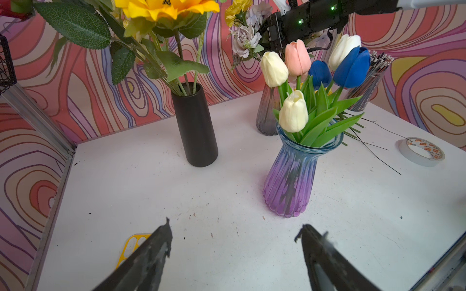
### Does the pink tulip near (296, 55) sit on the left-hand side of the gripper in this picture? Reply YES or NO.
NO

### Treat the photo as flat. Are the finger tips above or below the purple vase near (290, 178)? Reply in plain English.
The finger tips appear below the purple vase near (290, 178) in the photo.

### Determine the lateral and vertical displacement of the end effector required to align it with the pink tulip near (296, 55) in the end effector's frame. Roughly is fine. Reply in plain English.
In gripper coordinates, pointing the fingers straight at the pink tulip near (296, 55) calls for a shift of 9 centimetres to the right and 9 centimetres up.

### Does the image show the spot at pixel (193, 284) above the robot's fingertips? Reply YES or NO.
NO.

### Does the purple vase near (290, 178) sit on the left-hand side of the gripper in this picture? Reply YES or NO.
NO

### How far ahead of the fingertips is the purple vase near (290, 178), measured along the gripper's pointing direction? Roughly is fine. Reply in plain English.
The remaining forward travel before the fingers are even with the purple vase near (290, 178) is 18 centimetres.

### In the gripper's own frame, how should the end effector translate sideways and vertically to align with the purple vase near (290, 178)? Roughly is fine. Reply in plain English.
To center the purple vase near (290, 178) on the tool axis, the gripper moves 10 centimetres to the right and 10 centimetres down.

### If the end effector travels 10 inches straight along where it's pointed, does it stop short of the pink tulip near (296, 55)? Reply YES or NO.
NO

